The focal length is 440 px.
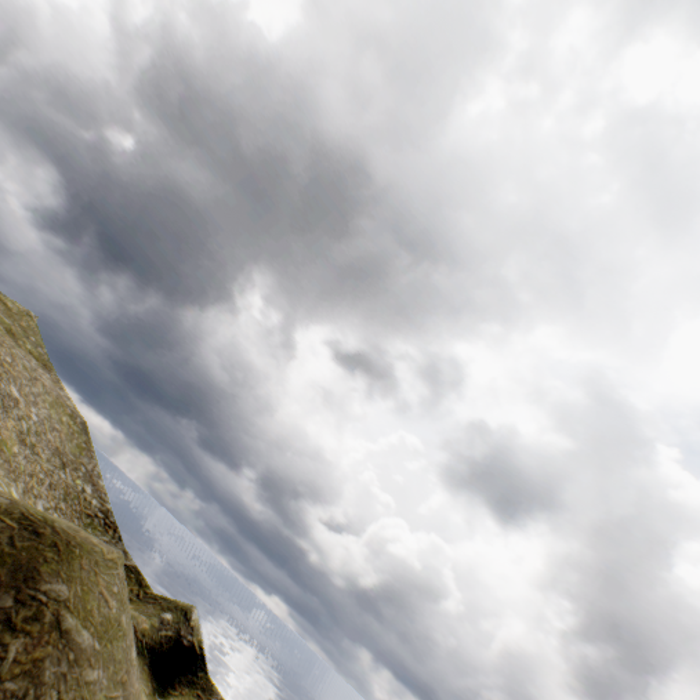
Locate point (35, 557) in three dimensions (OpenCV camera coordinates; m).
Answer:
(-13.96, 9.13, 18.46)

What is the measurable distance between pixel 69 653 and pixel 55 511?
92.7 feet

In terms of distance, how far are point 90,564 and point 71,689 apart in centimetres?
562

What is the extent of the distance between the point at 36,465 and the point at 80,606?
27.8 meters

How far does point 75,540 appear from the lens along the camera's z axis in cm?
2121

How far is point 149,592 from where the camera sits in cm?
4109

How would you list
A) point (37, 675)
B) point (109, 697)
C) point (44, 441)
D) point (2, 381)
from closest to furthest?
point (37, 675)
point (109, 697)
point (2, 381)
point (44, 441)

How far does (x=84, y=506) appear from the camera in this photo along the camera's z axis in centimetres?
4483

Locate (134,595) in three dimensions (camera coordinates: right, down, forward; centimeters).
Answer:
(-2027, 2289, 3966)

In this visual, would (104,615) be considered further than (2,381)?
No

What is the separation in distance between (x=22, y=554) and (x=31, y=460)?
26.9 meters

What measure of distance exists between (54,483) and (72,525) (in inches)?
877

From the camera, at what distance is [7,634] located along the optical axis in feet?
51.2

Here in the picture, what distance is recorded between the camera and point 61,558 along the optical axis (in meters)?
19.4

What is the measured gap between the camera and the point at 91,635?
18.8 metres

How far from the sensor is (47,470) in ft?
136

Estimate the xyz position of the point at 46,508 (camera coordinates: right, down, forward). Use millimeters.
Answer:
(-28030, 14575, 38497)

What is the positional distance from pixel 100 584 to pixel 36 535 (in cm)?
393

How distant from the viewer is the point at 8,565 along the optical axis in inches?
688

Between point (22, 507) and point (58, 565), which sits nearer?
point (58, 565)

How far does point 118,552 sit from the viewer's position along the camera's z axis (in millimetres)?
23271

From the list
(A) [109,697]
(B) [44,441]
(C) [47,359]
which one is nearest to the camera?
(A) [109,697]

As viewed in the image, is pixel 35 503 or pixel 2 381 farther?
pixel 2 381
